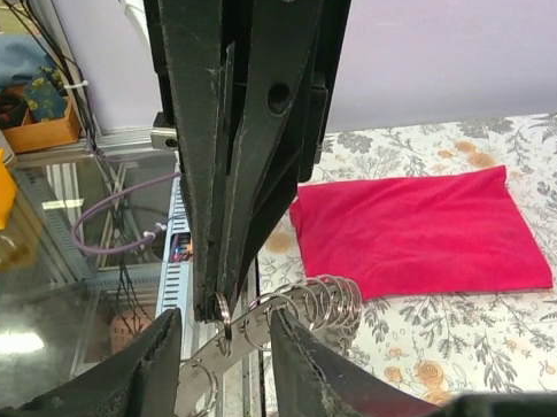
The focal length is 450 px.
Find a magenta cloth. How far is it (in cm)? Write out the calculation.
Pixel: (425, 234)
Opposite edges: (299, 244), (527, 227)
Size in pixels = √((527 - 299)² + (244 - 227)²) = 229 px
Physical size ≈ 29.5 cm
Distance from the camera = focal length · physical size / size in pixels = 450 · 29.5 / 229 = 58.0 cm
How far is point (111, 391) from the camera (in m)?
0.080
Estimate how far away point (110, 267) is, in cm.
64.1
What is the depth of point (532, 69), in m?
0.770
